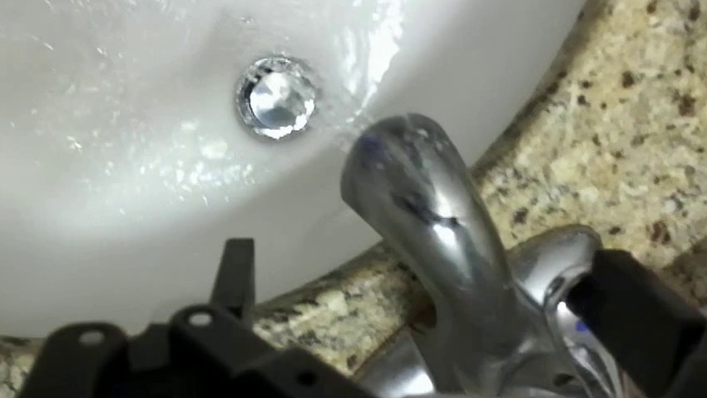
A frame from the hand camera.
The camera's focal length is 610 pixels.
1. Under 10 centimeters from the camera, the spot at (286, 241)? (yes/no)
No.
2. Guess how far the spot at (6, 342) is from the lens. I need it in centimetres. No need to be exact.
25 centimeters.
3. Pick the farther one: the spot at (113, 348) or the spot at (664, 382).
The spot at (664, 382).
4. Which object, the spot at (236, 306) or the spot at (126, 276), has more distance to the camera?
The spot at (126, 276).
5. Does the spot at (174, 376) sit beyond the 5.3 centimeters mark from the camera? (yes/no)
Yes.
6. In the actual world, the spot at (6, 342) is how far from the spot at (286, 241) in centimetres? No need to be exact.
13 centimeters.
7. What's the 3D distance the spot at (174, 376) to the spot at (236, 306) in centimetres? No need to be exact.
2 centimeters.
